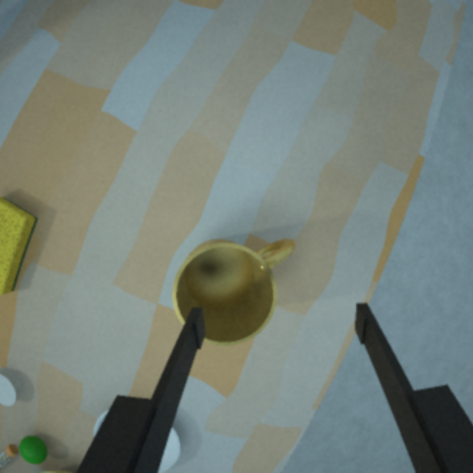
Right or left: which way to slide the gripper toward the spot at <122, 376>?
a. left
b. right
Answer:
a.
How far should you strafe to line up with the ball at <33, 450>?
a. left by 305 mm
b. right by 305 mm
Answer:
a.
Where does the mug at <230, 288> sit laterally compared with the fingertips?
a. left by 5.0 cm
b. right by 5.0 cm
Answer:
a.
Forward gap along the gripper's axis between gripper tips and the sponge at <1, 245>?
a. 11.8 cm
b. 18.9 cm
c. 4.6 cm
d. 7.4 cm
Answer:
a.
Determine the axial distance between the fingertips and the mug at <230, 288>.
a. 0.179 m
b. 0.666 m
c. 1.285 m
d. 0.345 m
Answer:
a.
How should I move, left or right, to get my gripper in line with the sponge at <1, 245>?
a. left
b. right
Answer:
a.
